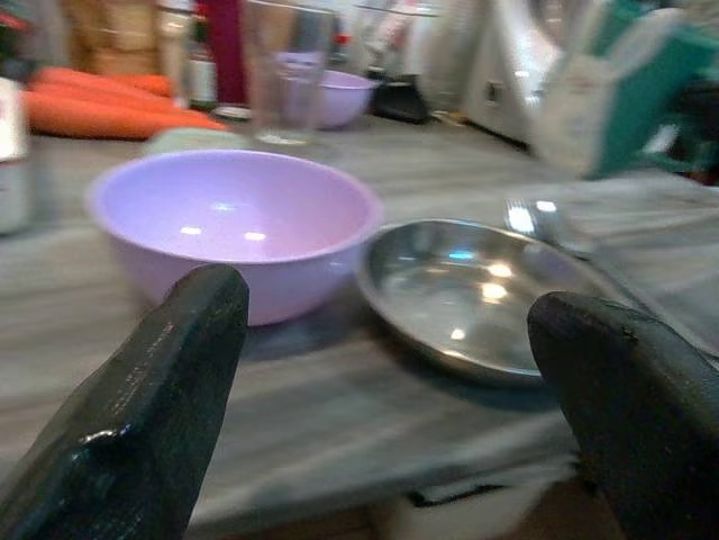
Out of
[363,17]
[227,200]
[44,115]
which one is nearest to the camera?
[227,200]

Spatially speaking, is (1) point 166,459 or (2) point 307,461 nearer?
(1) point 166,459

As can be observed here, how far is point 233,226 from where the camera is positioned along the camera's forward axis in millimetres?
280

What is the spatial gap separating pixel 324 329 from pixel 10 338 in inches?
5.67

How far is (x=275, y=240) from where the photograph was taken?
0.283 m

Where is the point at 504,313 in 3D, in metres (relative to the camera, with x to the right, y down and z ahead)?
(0.085, 0.027, 0.274)

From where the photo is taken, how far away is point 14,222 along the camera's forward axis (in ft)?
0.904

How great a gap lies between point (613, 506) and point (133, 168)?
24.5 cm

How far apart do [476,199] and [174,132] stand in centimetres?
28.3

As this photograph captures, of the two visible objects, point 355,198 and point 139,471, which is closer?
point 139,471

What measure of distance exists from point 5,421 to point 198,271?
140mm

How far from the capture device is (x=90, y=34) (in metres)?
0.555

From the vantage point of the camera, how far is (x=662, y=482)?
0.213ft

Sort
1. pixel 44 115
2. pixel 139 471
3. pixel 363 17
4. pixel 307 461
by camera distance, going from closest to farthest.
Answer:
1. pixel 139 471
2. pixel 307 461
3. pixel 44 115
4. pixel 363 17

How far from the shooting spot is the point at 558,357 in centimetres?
9.2

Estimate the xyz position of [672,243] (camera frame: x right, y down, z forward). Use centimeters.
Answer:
(29.2, -2.4, 42.9)

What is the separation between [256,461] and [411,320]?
0.112 metres

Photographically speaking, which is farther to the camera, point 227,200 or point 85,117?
point 85,117

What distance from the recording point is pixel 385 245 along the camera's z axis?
0.273 m

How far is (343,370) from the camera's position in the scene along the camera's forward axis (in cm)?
21.8

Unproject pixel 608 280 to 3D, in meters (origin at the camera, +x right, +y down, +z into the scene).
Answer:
(0.182, 0.009, 0.338)

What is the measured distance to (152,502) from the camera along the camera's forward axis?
60 mm

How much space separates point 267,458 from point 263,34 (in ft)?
1.107
